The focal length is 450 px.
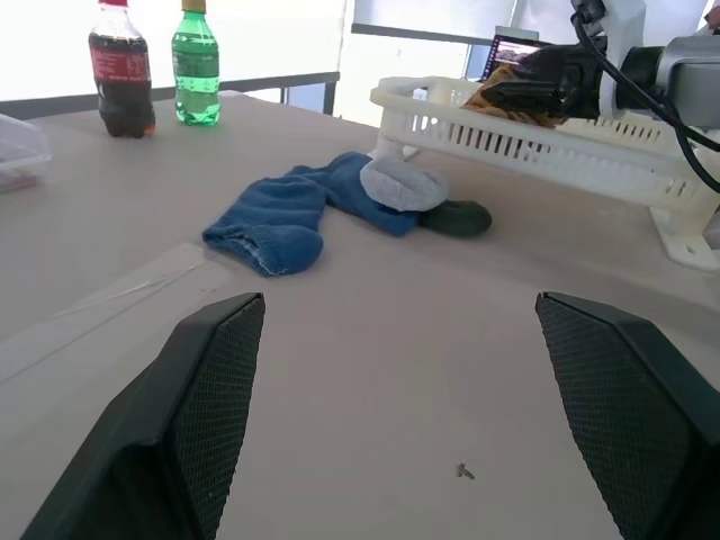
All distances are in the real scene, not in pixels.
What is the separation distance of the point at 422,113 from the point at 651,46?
0.631 ft

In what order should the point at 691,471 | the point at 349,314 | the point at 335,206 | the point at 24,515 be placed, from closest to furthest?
the point at 691,471, the point at 24,515, the point at 349,314, the point at 335,206

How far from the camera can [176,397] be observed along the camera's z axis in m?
0.062

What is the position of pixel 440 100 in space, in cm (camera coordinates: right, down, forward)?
(11.3, -24.8, 63.0)

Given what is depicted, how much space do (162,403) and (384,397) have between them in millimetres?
180

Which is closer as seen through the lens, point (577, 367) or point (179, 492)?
point (179, 492)

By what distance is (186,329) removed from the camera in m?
0.078

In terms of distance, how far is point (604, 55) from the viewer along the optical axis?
1.146ft

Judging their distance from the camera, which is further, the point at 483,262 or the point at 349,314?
the point at 483,262

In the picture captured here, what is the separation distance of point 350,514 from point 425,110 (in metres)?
0.369

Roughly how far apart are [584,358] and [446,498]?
13.0 centimetres

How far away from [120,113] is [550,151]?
0.490 metres

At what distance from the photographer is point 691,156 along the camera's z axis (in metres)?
0.340

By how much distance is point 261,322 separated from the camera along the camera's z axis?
0.342 feet

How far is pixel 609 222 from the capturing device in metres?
0.505

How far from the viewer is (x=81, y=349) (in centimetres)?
23.7

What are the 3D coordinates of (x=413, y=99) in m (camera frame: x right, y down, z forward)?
(0.051, -0.172, 0.434)

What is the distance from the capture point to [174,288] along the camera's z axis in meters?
0.294

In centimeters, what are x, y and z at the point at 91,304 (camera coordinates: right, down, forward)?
(-16.6, 1.9, 27.0)

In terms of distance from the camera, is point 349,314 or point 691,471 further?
point 349,314

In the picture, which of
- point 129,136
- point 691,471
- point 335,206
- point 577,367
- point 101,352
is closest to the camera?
point 691,471

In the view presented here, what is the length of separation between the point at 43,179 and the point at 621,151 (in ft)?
1.729

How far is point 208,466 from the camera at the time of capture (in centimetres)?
7.0
